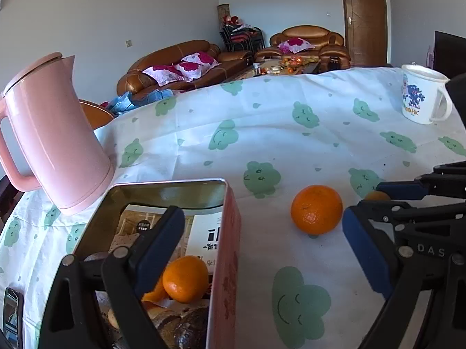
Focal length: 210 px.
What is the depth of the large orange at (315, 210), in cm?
18.2
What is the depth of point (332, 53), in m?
2.89
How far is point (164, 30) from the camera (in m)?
2.60
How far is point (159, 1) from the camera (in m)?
2.35
